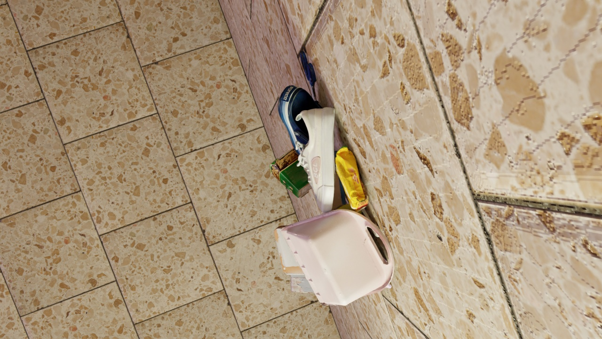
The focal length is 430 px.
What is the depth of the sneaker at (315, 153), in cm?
95.9
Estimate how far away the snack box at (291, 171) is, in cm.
118.6
